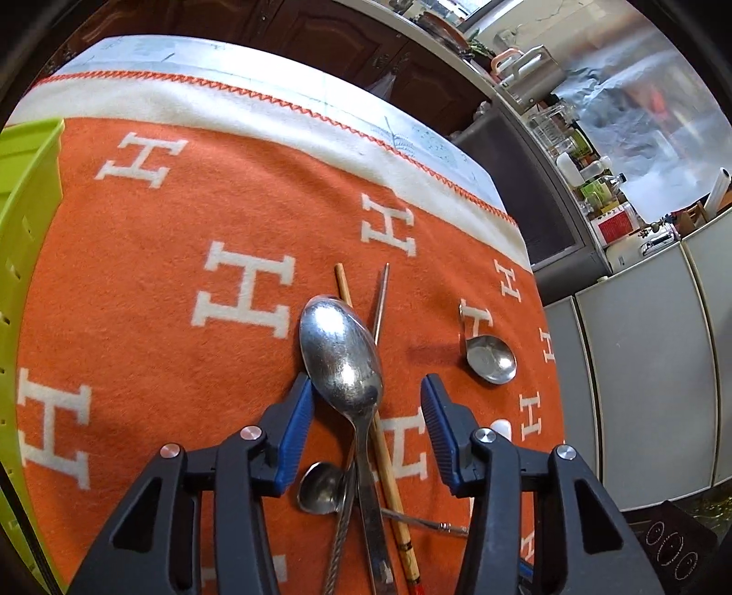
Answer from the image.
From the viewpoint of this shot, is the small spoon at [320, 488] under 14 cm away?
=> Yes
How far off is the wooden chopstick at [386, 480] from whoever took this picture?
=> Around 12.9 cm.
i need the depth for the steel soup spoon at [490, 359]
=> Depth: 20.8 cm.
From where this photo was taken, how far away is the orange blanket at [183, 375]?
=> 9.7 cm.
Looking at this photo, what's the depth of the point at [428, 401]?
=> 10.6 cm, roughly.
